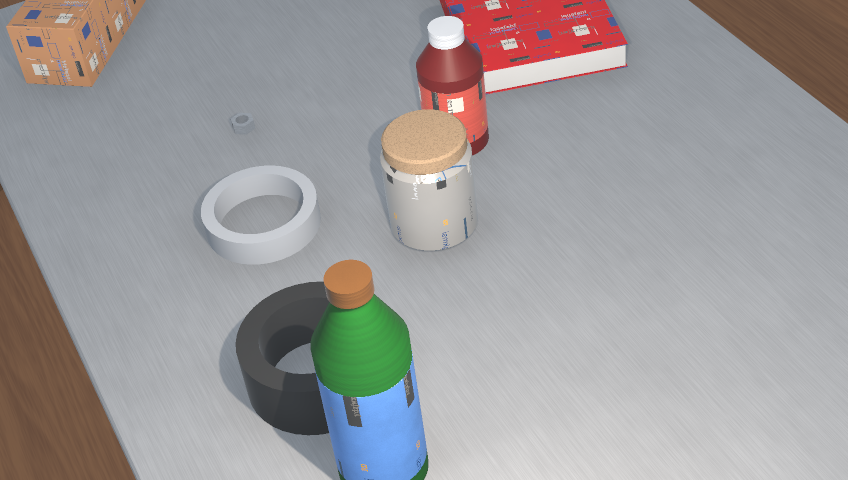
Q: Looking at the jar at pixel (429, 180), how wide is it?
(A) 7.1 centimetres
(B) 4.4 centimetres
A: A
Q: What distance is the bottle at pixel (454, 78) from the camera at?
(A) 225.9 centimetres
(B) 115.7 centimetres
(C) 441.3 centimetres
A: B
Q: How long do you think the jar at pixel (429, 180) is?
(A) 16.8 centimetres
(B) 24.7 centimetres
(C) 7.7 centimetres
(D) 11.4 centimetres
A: D
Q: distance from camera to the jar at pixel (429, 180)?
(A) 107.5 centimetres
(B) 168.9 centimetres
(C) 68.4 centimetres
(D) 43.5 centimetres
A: A
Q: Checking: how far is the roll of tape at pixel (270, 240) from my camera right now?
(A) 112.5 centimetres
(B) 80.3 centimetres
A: A
